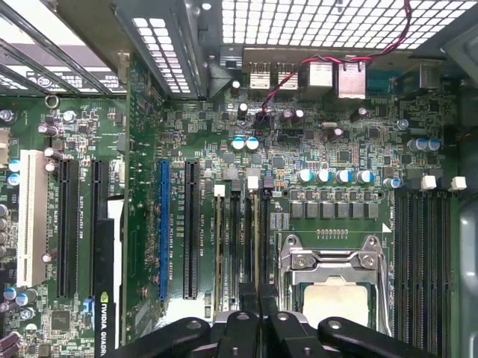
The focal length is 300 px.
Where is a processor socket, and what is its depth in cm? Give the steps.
Pixel: (336, 286)
Opposite edges: (279, 284), (387, 285)
Apparent size = sqrt((387 - 279)^2 + (285 - 284)^2) = 108 px
Real size: about 7.5 cm
Distance from the camera = focal length * real size / apparent size = 300 * 7.5 / 108 = 20.8 cm
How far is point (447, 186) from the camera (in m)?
0.188
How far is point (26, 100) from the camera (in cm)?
19.8
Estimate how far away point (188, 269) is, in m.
0.195
